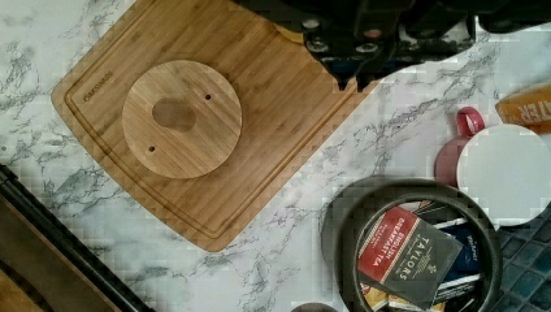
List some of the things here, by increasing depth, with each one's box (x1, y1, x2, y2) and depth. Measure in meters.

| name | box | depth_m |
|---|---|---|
| tea bag packet | [357, 207, 463, 309] | 0.390 |
| tea bag packet | [360, 283, 389, 312] | 0.396 |
| dark round pot | [321, 177, 502, 312] | 0.396 |
| round wooden lid | [122, 60, 242, 178] | 0.436 |
| white round lid | [457, 125, 551, 229] | 0.445 |
| orange package | [495, 84, 551, 134] | 0.470 |
| wooden cutting board | [52, 0, 373, 251] | 0.482 |
| red mug | [434, 107, 485, 187] | 0.482 |

